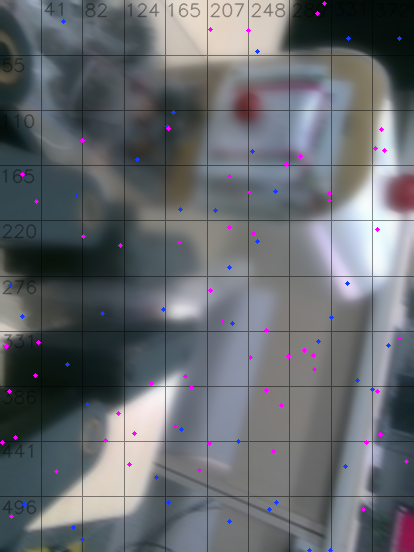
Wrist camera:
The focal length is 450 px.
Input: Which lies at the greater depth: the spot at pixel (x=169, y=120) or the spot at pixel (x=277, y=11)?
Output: The spot at pixel (x=277, y=11) is further away.
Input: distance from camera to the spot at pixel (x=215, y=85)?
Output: 32.4 cm or so.
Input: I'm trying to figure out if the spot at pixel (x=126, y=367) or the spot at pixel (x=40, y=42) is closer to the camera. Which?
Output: The spot at pixel (x=126, y=367) is closer.
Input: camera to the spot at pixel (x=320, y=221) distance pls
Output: About 24.7 cm.
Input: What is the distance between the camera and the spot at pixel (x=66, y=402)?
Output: I'd estimate 6.9 cm.
